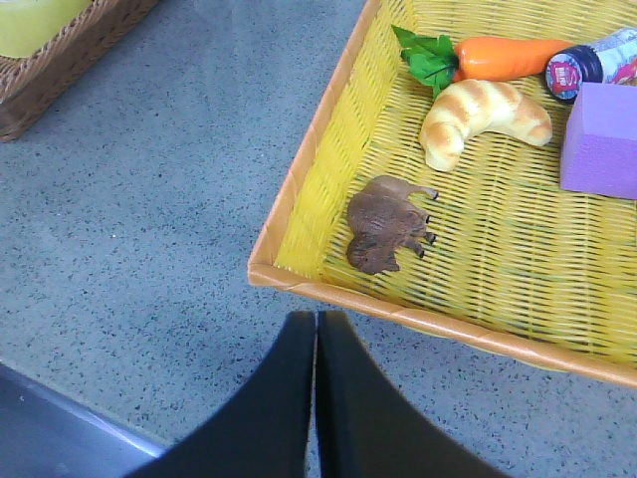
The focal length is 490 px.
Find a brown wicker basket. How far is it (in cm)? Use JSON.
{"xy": [34, 80], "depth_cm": 39.0}
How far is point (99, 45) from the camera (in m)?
0.457
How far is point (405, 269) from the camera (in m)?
0.341
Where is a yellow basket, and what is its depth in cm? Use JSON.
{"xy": [528, 276], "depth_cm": 34.5}
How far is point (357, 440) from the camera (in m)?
0.062
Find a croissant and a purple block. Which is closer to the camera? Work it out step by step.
Croissant: at (472, 107), depth ≈ 39.4 cm
Purple block: at (600, 139), depth ≈ 34.8 cm
Comparison: 34.8 < 39.4
Answer: purple block
